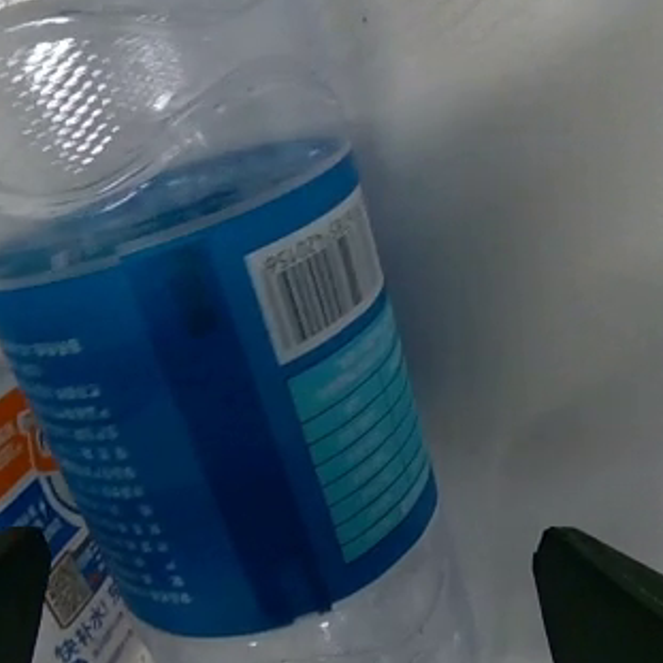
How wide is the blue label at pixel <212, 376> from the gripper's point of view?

2 inches.

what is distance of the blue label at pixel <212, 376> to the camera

4 inches.

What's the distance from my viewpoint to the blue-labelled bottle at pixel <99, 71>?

4 inches.

